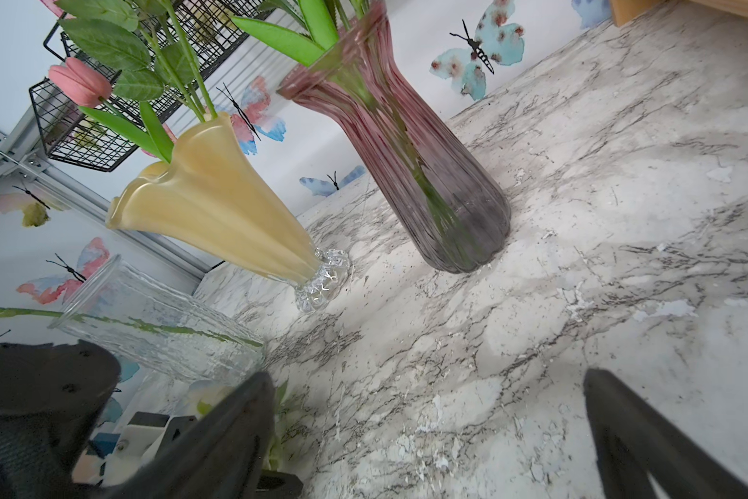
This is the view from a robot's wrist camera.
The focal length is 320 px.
Would a rightward sideways sweep of the gripper, in the camera's view, be the direction that could clip the yellow vase at [203, 199]?
No
The yellow vase at [203, 199] lands on which side, left or right, if the image is flipped side-to-side?
Right
